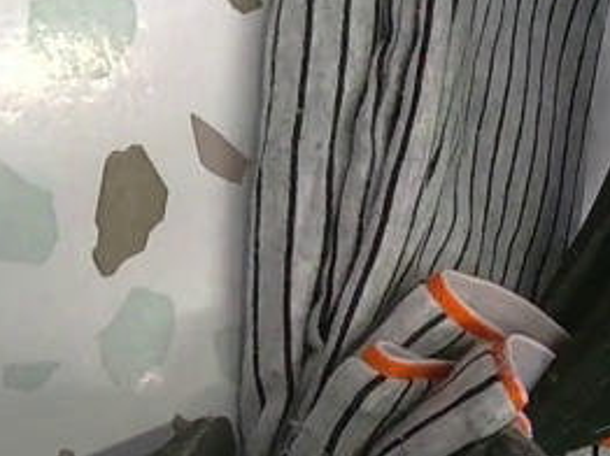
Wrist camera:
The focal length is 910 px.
depth at the spot at pixel <201, 29>:
6 inches
the spot at pixel <478, 152> depth estimate:
8 inches
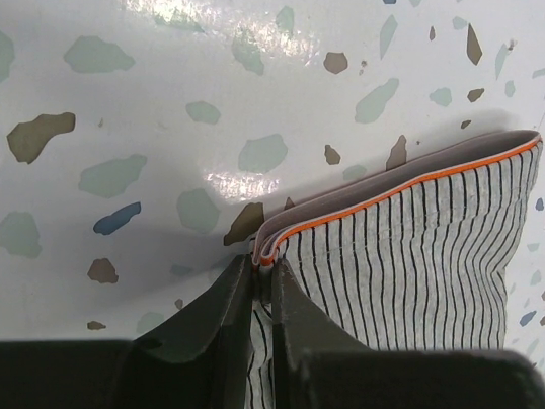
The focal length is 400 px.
depth at the spot at pixel <162, 282>:
6 inches
the spot at pixel <125, 226> depth estimate:
5 inches
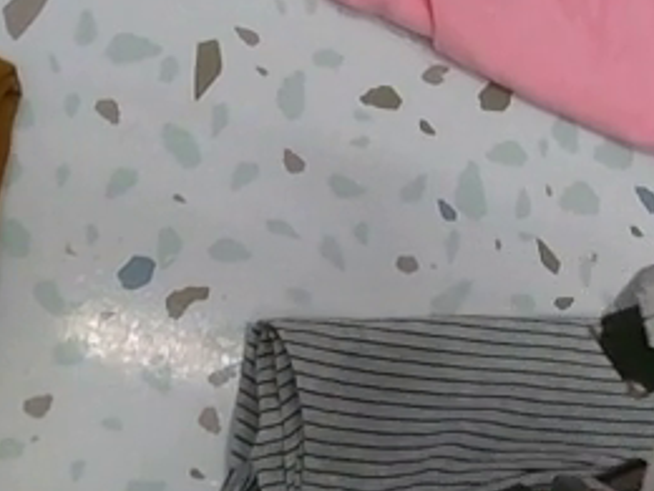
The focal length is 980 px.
depth at the spot at pixel <320, 147>:
17 inches
the spot at pixel <406, 240> depth estimate:
17 inches
